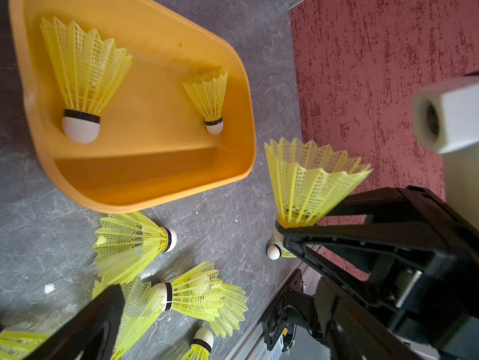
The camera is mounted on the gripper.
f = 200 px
how should u move the fingers to reach the shuttlecock near (92, 66) (side, height, depth)
[millimeters] Answer in a sentence.
Answer: Go 97 mm left, 90 mm up and 111 mm forward.
How far forward is the shallow orange-yellow plastic storage box near (154, 159), measured from the fingertips along where the gripper points? [millimeters] Answer in a sentence.
Answer: It's 161 mm.
Side of the shallow orange-yellow plastic storage box near (154, 159) with respect to the end effector: left or right? Tell me briefly.
Answer: Looks like left.
